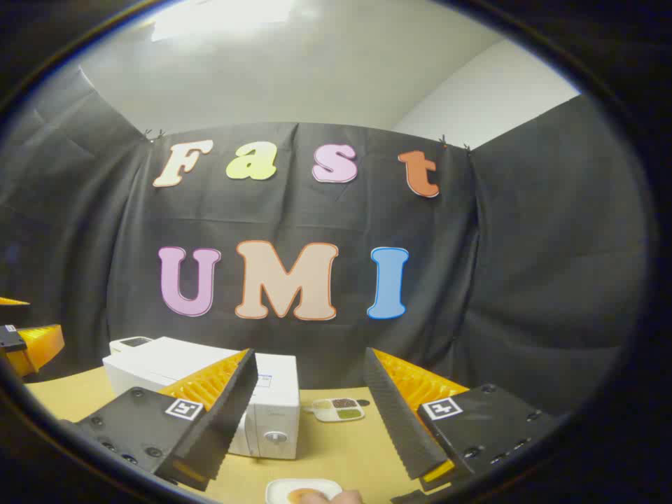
What's the distance from my viewpoint to the divided dish at 339,408? Round it. Answer in a sentence.
Answer: I'd say 22 inches.
What's the distance from my viewpoint to the oven at 267,399? Round it. Answer in a sentence.
Answer: I'd say 12 inches.
What's the distance from my viewpoint to point 359,304? Round it. Answer in a sentence.
Answer: I'd say 32 inches.
